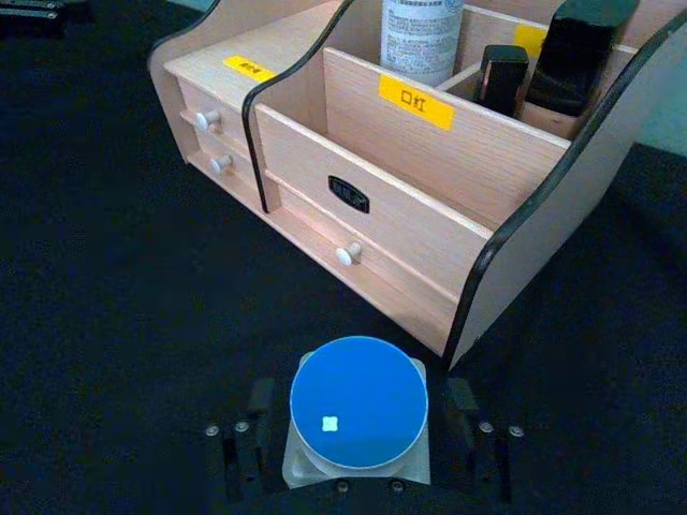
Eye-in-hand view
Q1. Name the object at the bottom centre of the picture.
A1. A round blue-topped container or disc

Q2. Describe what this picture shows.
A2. A light wooden desktop organizer with small drawers and yellow labels holds a few bottles on a black surface, with a round blue-topped object between dark gripper parts in front of it.

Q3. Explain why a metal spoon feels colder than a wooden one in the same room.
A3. Metal conducts heat away from your hand faster than wood does.

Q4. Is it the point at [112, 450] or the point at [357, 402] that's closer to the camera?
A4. It's the point at [357, 402].

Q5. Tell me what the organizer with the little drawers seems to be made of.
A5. It seems to be made of light-coloured wood or wood-grain board.

